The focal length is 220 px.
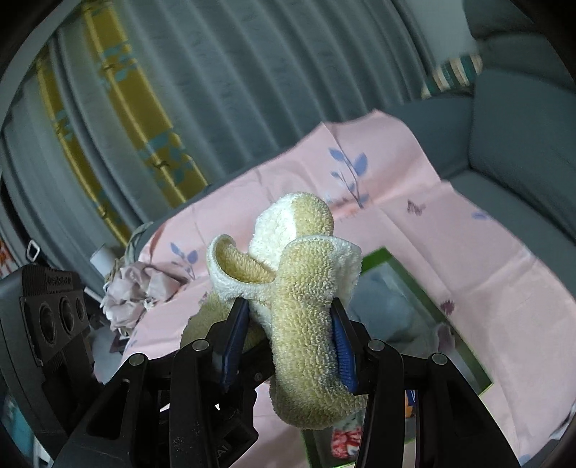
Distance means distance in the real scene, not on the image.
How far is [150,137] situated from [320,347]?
1.142 meters

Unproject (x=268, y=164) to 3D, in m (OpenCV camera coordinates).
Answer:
(-0.054, -0.242, 0.624)

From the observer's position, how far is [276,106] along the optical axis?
856 millimetres

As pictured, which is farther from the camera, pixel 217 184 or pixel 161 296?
pixel 217 184

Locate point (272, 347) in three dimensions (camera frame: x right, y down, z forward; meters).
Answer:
(-0.006, 0.046, 0.093)

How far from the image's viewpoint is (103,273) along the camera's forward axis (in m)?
0.985

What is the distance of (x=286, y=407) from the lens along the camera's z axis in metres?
0.078

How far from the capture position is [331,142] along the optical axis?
538mm

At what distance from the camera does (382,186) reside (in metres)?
0.545

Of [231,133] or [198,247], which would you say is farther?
[231,133]

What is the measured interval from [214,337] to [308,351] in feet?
0.130

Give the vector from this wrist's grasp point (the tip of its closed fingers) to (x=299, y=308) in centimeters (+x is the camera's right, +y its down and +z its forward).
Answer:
(0.4, -0.9, -3.5)

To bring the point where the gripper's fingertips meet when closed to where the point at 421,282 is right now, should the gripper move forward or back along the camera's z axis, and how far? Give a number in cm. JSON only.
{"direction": "forward", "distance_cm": 19.3}

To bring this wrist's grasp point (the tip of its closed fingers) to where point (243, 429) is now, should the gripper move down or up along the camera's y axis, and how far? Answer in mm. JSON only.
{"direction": "down", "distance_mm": 32}

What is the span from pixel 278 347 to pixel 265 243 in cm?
6.4

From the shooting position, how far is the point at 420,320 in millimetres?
236

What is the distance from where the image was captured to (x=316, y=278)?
103 millimetres

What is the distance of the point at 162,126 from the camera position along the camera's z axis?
2.737 ft

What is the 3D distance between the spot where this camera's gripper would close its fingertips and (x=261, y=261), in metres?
0.032

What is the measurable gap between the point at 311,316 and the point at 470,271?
36.3 cm

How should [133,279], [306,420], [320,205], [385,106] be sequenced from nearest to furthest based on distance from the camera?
[306,420] < [320,205] < [133,279] < [385,106]

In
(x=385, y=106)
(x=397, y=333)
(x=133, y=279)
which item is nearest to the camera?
(x=397, y=333)

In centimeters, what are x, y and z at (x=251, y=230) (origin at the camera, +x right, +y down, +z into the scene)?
(-10.2, -4.5, 64.0)

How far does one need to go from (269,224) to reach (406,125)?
612mm

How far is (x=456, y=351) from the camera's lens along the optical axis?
183 millimetres

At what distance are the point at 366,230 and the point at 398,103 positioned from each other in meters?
0.899

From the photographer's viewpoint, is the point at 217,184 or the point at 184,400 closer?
the point at 184,400
